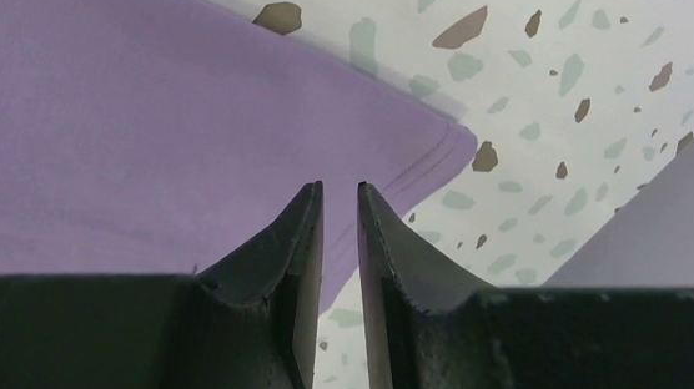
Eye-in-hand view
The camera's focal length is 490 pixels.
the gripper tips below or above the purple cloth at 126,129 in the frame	below
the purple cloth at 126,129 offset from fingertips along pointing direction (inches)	1.5
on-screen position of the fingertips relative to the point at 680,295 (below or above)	above
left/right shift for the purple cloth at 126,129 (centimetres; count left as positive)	+8.1
